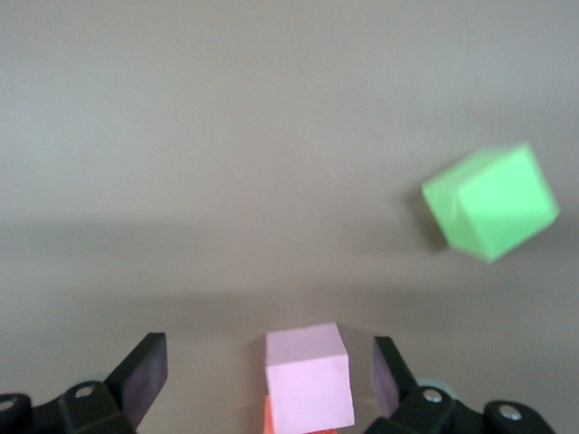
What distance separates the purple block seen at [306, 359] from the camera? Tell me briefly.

The purple block seen at [306, 359] sits 262mm from the camera.

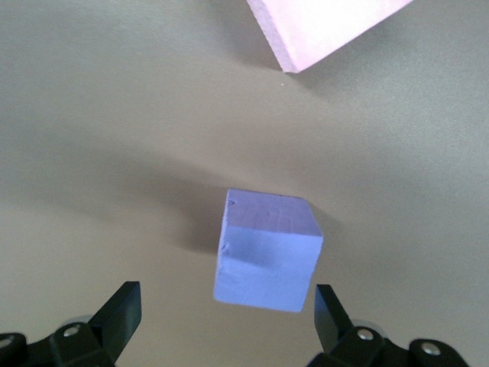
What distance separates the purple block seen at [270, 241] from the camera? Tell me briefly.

The purple block seen at [270, 241] sits 171mm from the camera.

